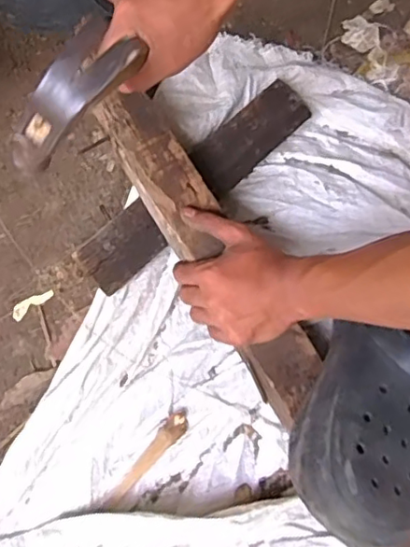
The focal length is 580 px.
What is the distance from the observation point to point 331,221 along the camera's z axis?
26.11 inches

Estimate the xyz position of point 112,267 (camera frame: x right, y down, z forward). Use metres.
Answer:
(-0.099, -0.009, 0.616)

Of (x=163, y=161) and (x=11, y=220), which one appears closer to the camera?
(x=163, y=161)

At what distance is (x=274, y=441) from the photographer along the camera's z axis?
2.108 ft

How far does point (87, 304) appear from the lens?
64.6 centimetres

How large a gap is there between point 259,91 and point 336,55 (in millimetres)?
130

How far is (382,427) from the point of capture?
537 mm

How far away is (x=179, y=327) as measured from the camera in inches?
25.31

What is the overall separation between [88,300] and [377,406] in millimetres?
298

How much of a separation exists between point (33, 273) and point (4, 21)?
1.059 ft

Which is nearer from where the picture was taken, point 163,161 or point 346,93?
point 163,161

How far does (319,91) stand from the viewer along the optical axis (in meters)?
0.702

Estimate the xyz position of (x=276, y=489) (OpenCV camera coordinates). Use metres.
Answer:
(0.063, 0.199, 0.634)

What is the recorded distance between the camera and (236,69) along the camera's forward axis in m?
0.691

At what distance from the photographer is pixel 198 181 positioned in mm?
596

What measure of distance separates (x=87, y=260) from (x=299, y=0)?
0.445 meters

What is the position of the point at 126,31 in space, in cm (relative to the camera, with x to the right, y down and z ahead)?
(-5.9, -18.5, 41.5)

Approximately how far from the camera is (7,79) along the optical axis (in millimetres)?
662

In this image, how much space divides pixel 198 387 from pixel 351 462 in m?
0.169

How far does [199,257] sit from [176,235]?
1.20 inches
